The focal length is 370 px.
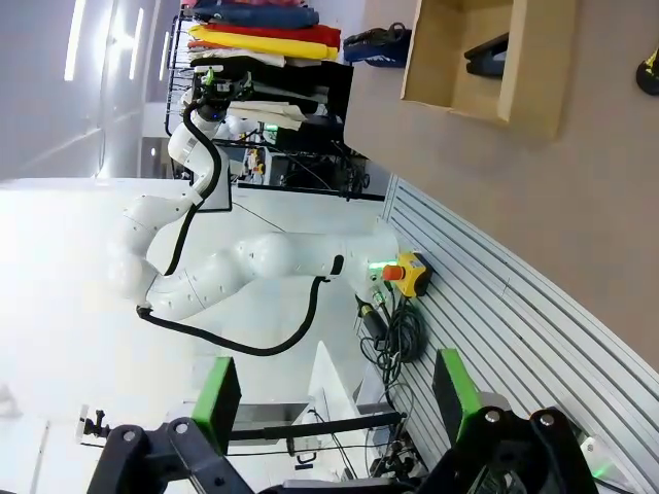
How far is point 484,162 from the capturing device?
0.481m

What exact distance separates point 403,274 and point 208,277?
1.433ft

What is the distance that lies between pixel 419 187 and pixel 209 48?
1.590 metres

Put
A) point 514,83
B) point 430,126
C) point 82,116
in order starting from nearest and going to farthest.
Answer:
point 514,83 < point 430,126 < point 82,116

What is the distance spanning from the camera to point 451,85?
1.764ft

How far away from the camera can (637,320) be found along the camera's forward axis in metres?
0.260

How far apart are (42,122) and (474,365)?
10.153 feet

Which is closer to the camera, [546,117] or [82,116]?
[546,117]

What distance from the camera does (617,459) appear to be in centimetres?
34.2

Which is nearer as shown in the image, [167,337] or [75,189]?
[75,189]

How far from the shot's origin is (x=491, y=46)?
408mm

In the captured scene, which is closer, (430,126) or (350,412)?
(430,126)

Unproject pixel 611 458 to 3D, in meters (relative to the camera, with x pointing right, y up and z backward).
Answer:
(0.389, -0.283, -0.351)

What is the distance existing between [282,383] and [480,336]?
1368mm

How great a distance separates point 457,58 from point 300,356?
155.8 centimetres

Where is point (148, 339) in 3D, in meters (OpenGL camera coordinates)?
(-0.921, -0.433, -1.711)

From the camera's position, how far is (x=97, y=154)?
139.31 inches

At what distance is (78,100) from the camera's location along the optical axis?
273.8 centimetres

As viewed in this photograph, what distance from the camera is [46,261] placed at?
1.473 meters

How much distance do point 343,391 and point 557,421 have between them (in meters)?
1.045

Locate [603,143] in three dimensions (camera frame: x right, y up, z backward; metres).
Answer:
(0.279, 0.113, -0.296)

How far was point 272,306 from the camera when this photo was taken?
63.05 inches

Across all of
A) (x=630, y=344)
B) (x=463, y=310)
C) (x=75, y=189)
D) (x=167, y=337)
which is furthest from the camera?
(x=167, y=337)
